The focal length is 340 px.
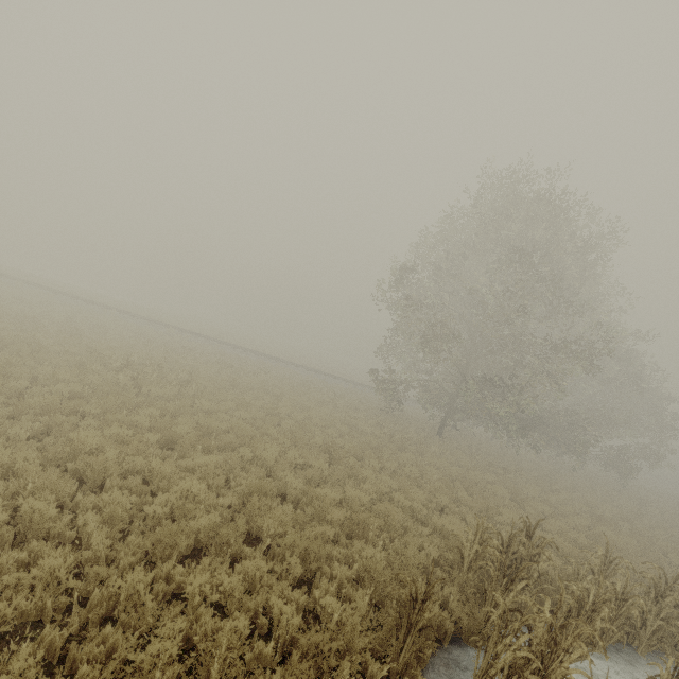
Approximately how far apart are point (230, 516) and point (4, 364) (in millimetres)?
8794

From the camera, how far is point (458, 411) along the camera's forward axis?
22844 millimetres

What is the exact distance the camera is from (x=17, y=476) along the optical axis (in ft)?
19.2

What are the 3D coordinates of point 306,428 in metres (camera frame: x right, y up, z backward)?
(-1.36, -3.59, -13.77)

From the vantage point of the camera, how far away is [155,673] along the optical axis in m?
3.64

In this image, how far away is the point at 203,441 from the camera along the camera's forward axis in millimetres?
9375

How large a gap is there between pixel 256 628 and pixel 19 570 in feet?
10.4

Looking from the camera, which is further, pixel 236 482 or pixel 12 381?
pixel 12 381

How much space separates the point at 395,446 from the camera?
57.0ft

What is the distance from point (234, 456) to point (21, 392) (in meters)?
6.22

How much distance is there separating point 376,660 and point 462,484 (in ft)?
33.8

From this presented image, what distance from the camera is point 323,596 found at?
224 inches

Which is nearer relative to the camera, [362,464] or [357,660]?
[357,660]

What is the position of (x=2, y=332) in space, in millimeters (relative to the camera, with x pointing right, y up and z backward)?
(-13224, 271, -13328)

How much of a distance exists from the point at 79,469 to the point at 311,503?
200 inches

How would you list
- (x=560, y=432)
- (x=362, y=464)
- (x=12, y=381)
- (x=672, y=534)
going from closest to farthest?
1. (x=12, y=381)
2. (x=362, y=464)
3. (x=672, y=534)
4. (x=560, y=432)

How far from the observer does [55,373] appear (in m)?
10.5

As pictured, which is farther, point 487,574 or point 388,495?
point 388,495

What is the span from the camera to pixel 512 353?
2045cm

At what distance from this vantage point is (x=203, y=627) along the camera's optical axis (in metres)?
4.09

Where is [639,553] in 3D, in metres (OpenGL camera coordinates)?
(11.70, -8.34, -13.25)

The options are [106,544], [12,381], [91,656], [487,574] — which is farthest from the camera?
[12,381]
